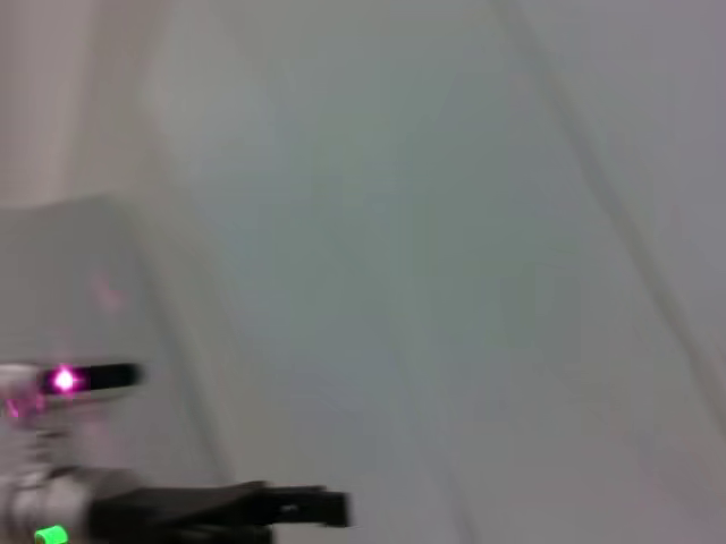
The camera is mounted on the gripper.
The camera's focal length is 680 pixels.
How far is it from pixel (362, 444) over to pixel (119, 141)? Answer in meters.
0.87
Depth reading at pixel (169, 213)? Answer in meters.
1.31
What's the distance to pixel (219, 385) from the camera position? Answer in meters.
1.35
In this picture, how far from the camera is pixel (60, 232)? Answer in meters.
1.48
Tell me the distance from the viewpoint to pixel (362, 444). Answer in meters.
0.92
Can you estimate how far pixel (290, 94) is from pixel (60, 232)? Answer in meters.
0.86
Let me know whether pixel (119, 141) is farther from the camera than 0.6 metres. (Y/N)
Y.
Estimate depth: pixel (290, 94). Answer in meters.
0.84
